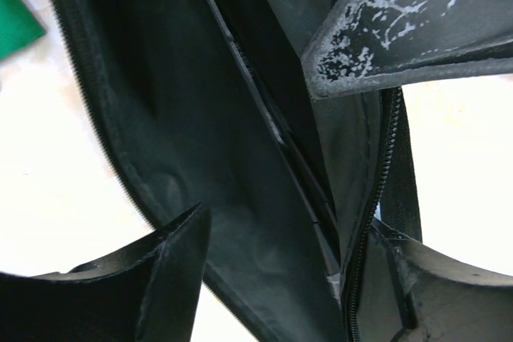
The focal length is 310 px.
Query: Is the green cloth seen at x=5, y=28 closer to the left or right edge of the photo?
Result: left
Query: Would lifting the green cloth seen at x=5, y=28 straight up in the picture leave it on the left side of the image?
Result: yes
